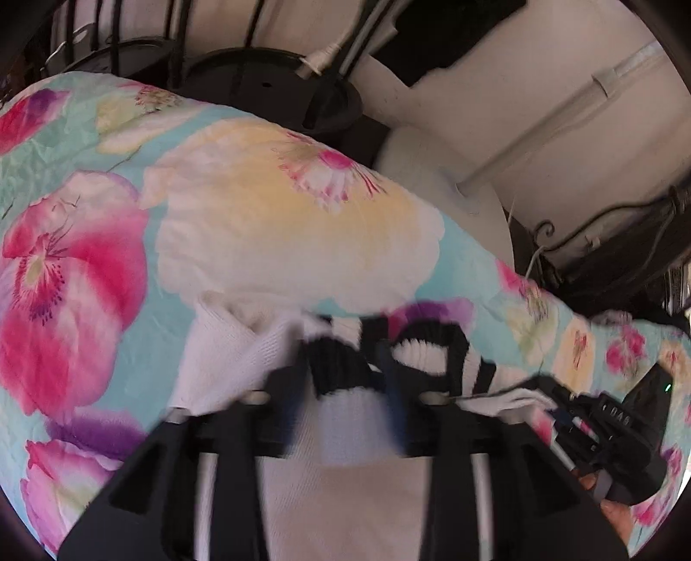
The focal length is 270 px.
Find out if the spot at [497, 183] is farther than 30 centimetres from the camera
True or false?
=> true
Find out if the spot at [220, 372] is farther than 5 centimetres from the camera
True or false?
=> true
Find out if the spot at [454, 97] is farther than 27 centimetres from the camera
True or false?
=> true
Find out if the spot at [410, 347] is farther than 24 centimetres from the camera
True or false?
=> false
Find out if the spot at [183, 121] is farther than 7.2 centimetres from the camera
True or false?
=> true
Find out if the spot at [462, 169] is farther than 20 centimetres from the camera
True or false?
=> true
